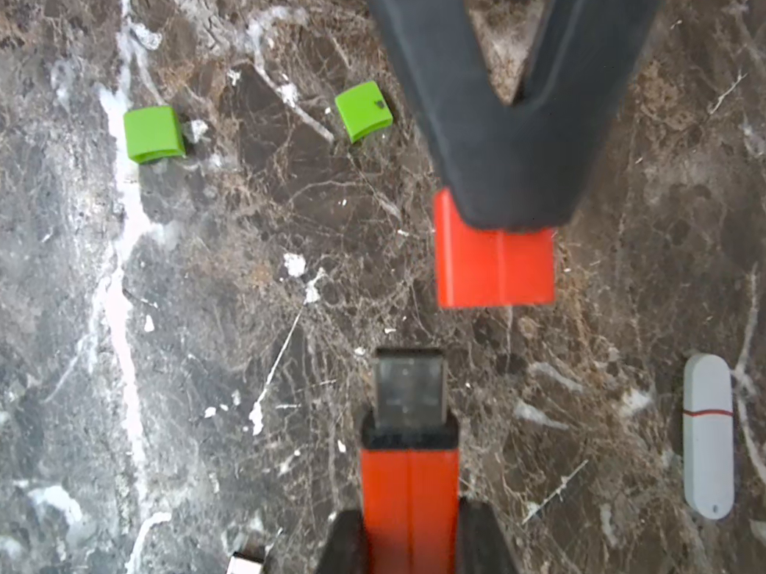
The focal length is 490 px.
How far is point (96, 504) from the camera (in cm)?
18.0
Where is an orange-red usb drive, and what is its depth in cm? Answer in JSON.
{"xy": [409, 499], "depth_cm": 8.6}
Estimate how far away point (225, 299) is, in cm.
19.1
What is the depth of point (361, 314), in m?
0.20
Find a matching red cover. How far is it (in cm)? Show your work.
Location: (497, 266)
Opposite edges: (435, 248), (553, 248)
Apparent size = 553 - 435 = 118 px
Real size ≈ 1.7 cm
Depth = focal length × real size / apparent size = 490 × 1.7 / 118 = 7.1 cm
